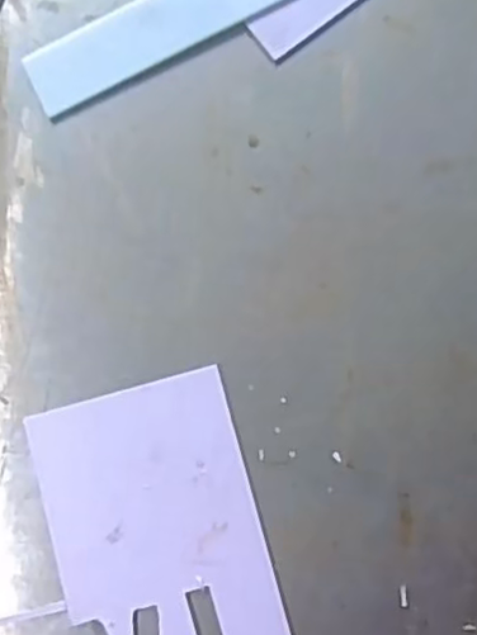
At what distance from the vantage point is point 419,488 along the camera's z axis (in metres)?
0.558

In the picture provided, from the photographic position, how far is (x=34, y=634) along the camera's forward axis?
578 millimetres

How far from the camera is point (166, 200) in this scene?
62.1 cm

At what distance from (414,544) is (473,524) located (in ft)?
0.137

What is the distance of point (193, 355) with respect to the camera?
0.600 metres

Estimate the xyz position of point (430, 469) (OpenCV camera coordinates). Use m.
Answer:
(0.129, 0.102, 0.560)

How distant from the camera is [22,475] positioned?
1.980 feet

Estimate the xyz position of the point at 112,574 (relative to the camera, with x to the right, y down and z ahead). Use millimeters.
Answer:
(-86, 176, 577)

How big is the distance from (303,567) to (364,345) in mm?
157

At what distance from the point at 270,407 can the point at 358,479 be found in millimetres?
77

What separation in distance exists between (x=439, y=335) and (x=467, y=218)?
84mm

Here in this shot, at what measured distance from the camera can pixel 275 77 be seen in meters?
0.632

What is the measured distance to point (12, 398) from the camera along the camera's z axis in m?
0.613

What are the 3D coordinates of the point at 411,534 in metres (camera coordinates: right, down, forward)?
(0.115, 0.144, 0.553)

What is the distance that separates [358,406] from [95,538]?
20.1 centimetres

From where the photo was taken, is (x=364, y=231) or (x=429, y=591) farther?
(x=364, y=231)

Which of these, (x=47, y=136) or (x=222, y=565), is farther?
(x=47, y=136)

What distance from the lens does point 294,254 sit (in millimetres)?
602

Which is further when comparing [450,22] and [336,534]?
[450,22]

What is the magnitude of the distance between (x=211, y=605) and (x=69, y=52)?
1.348 feet

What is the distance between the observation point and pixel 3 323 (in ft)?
2.045
